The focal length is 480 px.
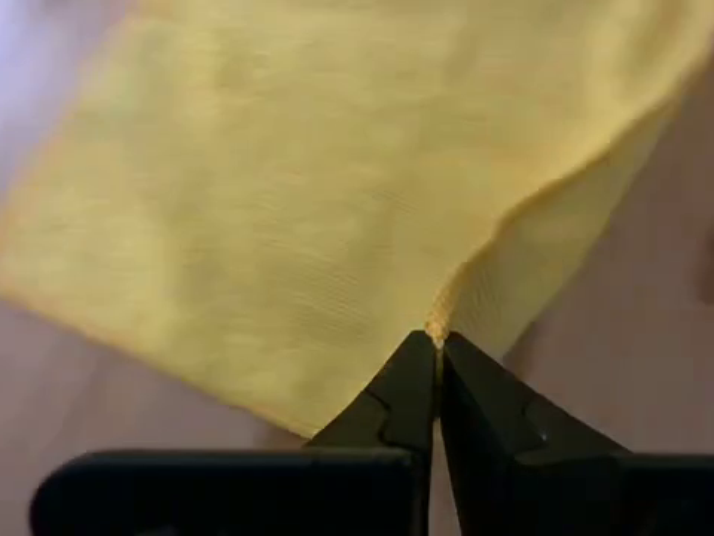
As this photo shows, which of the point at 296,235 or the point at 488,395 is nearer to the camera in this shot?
the point at 488,395

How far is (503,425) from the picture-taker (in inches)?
2.49

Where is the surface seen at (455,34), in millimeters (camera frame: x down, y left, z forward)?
(-108, -46, 220)

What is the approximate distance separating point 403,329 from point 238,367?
0.07 metres

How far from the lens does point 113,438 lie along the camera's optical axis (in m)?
0.19

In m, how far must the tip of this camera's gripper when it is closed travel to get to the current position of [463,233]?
0.10

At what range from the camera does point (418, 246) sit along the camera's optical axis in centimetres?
19.7

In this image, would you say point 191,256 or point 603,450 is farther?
point 191,256

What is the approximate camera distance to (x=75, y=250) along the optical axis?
0.676 ft

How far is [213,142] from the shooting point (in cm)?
21.4

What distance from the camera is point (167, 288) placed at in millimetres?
199

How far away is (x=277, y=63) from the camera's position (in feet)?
0.73

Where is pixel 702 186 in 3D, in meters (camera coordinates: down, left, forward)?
(-0.037, -0.156, 0.203)

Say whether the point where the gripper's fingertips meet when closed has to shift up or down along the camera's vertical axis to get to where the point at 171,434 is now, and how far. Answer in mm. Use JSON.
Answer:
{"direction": "down", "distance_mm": 43}

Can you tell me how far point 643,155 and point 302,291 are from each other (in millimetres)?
163

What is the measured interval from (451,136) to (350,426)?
16.9 centimetres

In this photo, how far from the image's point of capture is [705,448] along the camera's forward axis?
175 millimetres

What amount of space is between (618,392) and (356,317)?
0.11 m

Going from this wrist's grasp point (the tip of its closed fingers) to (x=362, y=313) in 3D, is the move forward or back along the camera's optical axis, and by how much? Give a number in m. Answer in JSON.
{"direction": "forward", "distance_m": 0.083}

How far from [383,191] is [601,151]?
3.86 inches

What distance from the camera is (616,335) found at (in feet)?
0.62

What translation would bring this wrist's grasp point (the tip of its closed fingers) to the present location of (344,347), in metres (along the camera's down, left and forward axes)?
(0.011, 0.024, 0.081)

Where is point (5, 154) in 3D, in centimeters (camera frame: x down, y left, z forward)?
(-4.9, 15.1, 22.0)

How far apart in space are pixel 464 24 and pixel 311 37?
72 mm
